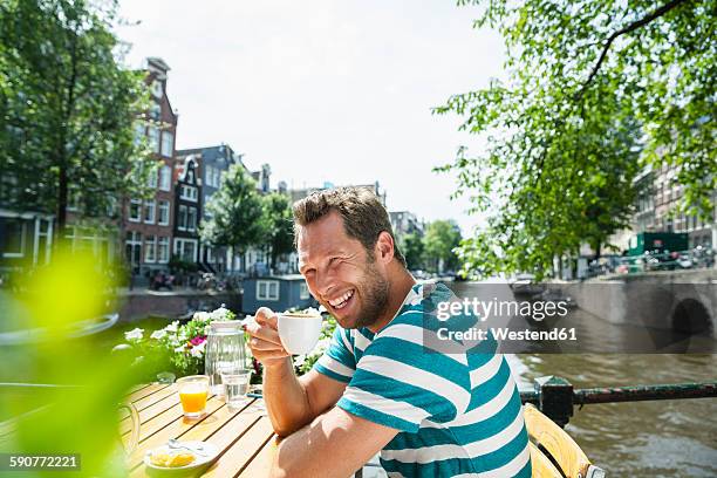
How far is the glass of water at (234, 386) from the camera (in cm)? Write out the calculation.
Endpoints: (236, 368), (236, 409)
Physical span: about 18.2 cm
Apparent span = 409 - 368 = 41 px
Focal length: about 510 px
Distance from the camera = focal length * physical span / apparent span = 510 * 18.2 / 41 = 226.4 cm
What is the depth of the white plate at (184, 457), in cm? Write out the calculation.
Endpoints: (146, 454), (217, 454)
Physical span: about 22.2 cm
Apparent span = 217 - 146 = 71 px
Distance from the camera = focal length * physical span / apparent span = 510 * 22.2 / 71 = 159.5 cm
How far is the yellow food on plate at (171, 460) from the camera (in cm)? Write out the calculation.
Endpoints: (149, 459), (195, 458)
Physical span: about 13.9 cm
Apparent span = sqrt((195 - 149)^2 + (459 - 458)^2) = 46 px
Distance from the camera = focal length * physical span / apparent span = 510 * 13.9 / 46 = 154.1 cm
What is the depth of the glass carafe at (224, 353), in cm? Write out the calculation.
Endpoints: (219, 321), (219, 395)
Physical span: about 35.6 cm
Apparent span = 395 - 321 = 74 px
Distance from the camera = focal length * physical span / apparent span = 510 * 35.6 / 74 = 245.4 cm
